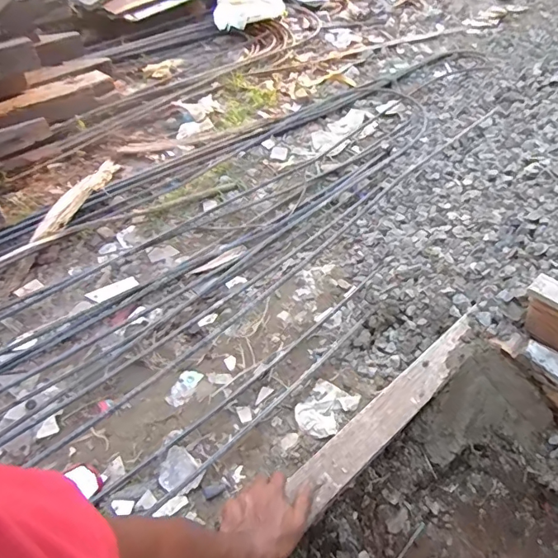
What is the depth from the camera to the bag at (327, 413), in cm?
88.0
